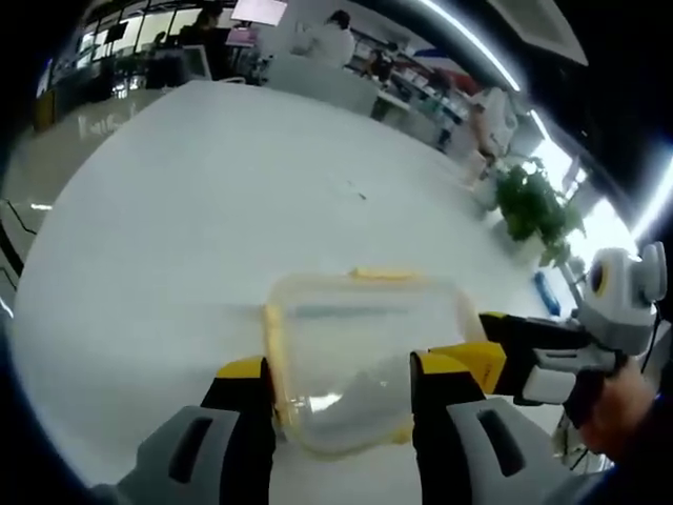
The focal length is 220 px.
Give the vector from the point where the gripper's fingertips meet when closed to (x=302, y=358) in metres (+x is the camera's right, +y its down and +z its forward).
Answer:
(-0.029, 0.031, 0.032)

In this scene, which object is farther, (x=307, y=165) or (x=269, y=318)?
(x=307, y=165)

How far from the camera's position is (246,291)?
18.0 cm

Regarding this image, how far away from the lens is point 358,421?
0.14 meters

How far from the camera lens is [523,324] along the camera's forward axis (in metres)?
0.14

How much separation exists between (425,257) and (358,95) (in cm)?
77.5

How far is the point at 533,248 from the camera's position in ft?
1.60

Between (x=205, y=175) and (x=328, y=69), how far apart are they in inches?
28.77

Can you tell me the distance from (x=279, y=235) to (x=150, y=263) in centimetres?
14.1

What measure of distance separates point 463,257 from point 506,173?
406 millimetres

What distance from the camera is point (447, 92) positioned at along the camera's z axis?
345.1 centimetres

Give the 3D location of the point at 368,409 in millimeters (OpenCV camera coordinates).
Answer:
(21, 129, 149)

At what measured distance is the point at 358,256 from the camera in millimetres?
264

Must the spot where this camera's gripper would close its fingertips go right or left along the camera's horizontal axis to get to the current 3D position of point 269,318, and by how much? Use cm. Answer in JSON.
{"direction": "left", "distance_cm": 5.6}

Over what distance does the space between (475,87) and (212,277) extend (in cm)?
613.8

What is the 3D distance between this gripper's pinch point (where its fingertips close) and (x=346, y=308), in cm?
7.8

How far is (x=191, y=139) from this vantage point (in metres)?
0.28

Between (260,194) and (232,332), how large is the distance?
0.17 metres

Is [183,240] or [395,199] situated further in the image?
[395,199]

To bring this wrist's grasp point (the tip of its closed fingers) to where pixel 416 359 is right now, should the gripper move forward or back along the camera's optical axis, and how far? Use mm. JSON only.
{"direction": "back", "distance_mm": 28}

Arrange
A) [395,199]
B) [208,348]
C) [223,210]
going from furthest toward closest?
1. [395,199]
2. [223,210]
3. [208,348]

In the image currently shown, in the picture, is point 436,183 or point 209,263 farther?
point 436,183

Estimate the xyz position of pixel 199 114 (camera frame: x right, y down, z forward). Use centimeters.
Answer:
(-31.0, -30.0, 33.8)

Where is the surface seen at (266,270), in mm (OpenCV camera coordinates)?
(-72, 17, 202)

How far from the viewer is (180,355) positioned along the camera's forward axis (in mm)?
121

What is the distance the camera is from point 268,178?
28.6 centimetres

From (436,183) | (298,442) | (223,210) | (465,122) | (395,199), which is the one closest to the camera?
(298,442)
